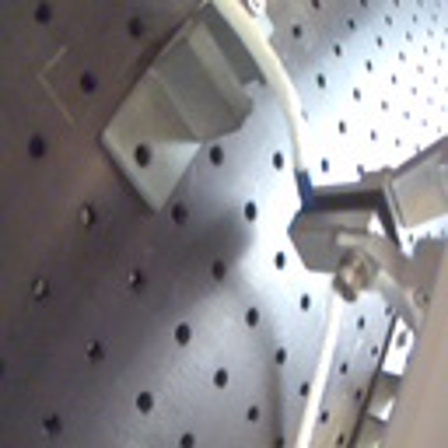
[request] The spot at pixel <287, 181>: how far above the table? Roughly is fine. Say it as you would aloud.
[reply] Zero millimetres
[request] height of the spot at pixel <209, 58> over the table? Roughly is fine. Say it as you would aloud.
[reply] Twenty-eight millimetres
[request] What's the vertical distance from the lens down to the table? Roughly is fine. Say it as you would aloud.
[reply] One hundred twenty millimetres
